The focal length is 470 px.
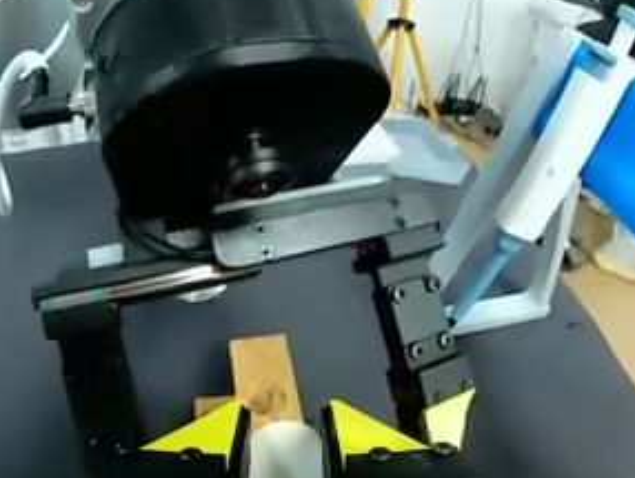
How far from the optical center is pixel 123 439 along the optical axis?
0.123 meters

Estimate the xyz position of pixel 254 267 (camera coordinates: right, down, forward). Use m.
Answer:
(-0.019, 0.009, 0.139)

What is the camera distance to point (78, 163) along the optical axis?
0.579 metres

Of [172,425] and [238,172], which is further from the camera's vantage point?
[172,425]

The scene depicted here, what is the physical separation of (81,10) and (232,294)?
0.313 m

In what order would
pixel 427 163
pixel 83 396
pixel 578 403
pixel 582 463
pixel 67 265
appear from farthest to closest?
pixel 427 163, pixel 67 265, pixel 578 403, pixel 582 463, pixel 83 396

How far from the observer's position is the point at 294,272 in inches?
17.89

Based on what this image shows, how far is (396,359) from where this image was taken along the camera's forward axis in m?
0.155

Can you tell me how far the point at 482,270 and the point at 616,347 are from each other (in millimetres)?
1476

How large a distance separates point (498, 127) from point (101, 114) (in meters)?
2.710

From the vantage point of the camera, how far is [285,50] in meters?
0.078

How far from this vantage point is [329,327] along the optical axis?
404 mm

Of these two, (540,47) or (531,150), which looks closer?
(531,150)

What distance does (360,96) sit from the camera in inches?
3.87

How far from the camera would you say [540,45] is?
2240 millimetres

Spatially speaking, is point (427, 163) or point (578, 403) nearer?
point (578, 403)

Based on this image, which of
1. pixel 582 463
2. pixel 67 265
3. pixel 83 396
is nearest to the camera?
pixel 83 396

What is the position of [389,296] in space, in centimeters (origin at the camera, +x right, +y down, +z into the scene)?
(2.4, 1.9, 15.5)

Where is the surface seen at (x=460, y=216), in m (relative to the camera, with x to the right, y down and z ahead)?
(0.103, -0.016, 0.327)

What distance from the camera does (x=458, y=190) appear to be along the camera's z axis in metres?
0.579

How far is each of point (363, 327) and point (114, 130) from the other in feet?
1.142

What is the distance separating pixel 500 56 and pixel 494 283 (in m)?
2.503

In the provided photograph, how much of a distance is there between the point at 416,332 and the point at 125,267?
0.097m
